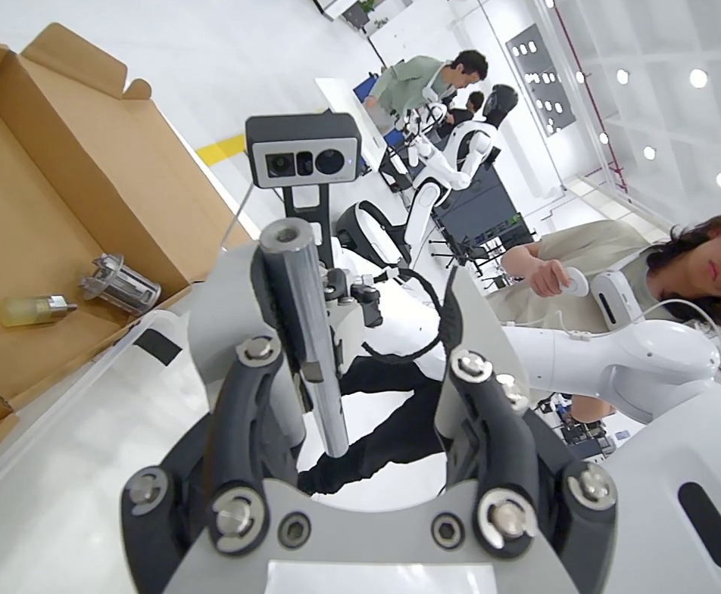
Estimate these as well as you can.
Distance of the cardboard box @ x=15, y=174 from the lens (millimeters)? 366mm
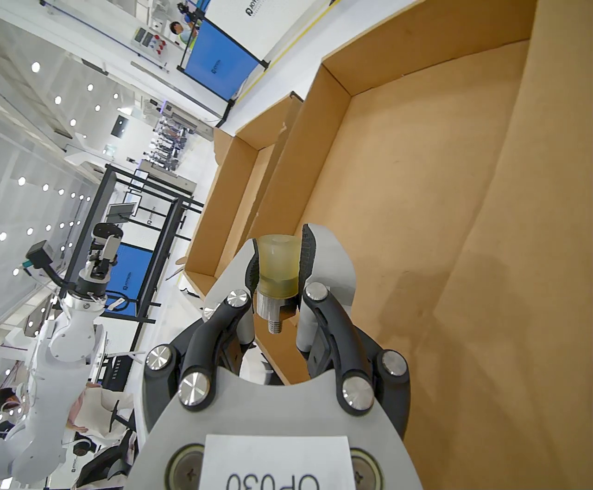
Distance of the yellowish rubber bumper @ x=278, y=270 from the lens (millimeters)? 113mm
